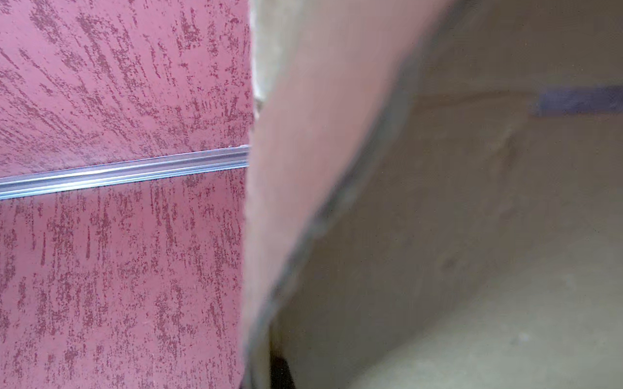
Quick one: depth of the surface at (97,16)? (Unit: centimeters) about 32.0 centimeters
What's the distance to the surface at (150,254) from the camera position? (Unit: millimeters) about 643 millimeters
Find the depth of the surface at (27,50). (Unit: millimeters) about 330 millimeters
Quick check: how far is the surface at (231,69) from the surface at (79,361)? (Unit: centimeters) about 57.7 centimeters
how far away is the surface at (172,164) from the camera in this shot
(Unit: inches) about 26.8 inches
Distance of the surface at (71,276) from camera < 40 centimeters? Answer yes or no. no
